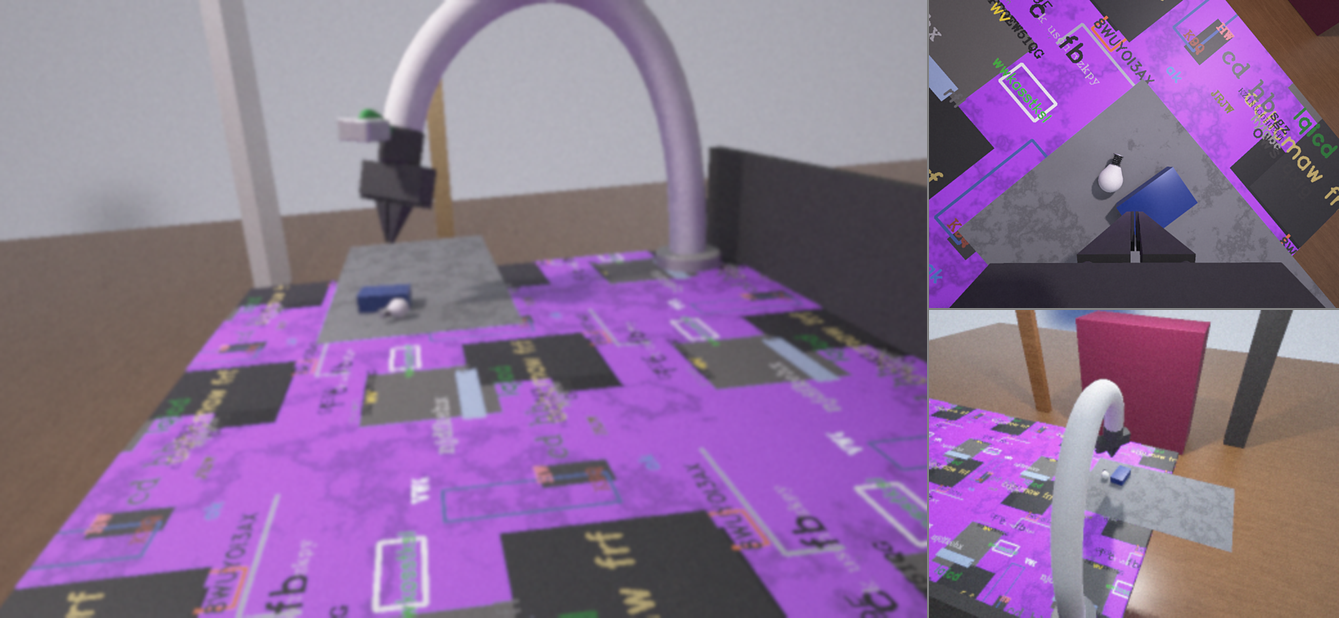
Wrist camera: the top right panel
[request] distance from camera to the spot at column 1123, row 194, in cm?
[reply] 21.7cm, roughly.
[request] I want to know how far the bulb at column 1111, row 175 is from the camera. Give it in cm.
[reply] Around 19.4cm.
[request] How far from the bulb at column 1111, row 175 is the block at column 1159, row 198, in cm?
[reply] Roughly 5.1cm in a straight line.
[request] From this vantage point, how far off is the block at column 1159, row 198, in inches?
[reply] The block at column 1159, row 198 sits about 7.7in away.
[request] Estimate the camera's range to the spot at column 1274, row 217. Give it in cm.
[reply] Roughly 23.0cm from the viewpoint.
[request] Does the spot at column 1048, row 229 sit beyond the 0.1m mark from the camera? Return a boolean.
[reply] true
